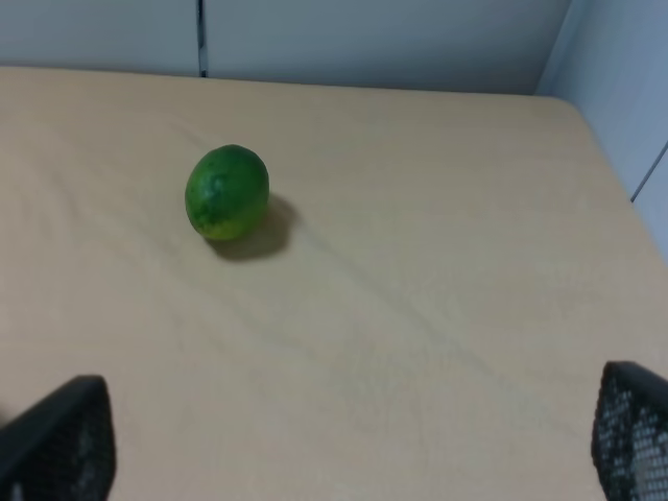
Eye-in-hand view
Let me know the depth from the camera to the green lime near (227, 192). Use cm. roughly 45.2 cm
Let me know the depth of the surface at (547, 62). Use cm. roughly 69.0 cm
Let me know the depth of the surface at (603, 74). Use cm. roughly 62.0 cm
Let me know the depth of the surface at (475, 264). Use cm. roughly 49.7 cm
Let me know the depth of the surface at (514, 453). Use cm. roughly 38.8 cm
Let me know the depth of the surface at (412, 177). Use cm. roughly 56.6 cm
